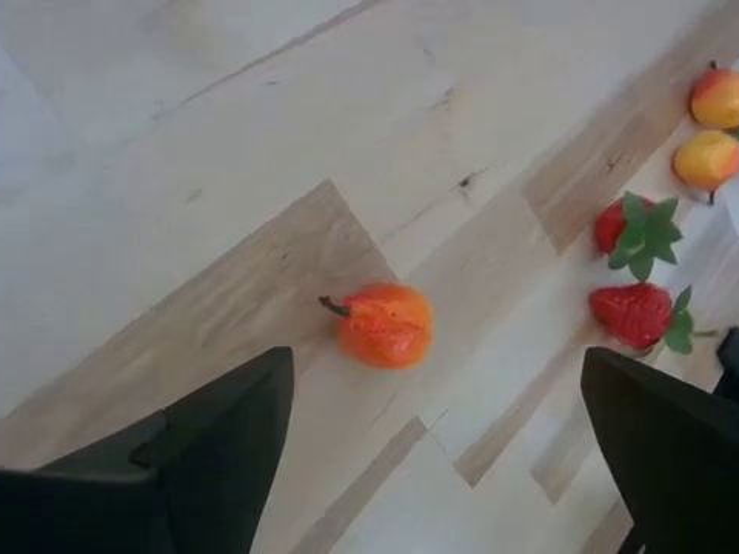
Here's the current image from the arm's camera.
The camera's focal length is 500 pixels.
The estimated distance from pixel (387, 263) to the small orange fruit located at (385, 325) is 3.5 cm.
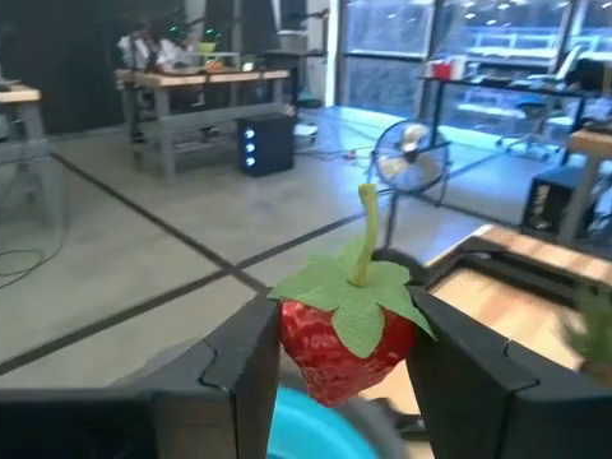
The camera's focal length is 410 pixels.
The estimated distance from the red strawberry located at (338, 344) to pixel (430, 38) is 490.5 cm.
